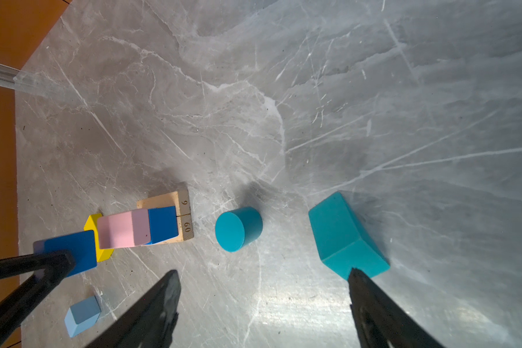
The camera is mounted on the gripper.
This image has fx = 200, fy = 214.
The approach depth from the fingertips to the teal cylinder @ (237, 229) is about 2.2 inches.
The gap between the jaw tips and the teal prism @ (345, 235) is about 2.4 inches.
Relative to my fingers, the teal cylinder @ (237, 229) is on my left.
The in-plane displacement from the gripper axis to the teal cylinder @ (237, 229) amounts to 0.8 inches to the left and 0.8 inches down.
